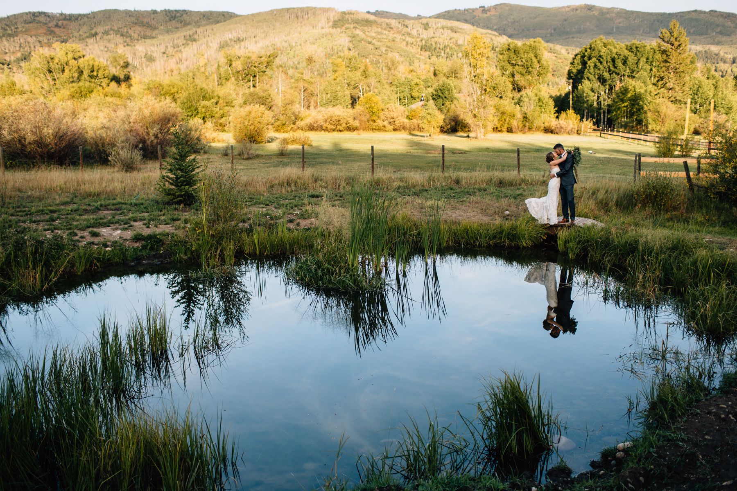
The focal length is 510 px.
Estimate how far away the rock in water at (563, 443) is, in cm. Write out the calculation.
Endpoints: (552, 443), (575, 443)
Actual size ≈ 19.5 cm
Size in the image = 575 - 552 = 23 px
Distance = focal length * actual size / size in the image = 510 * 19.5 / 23 = 432.4 cm
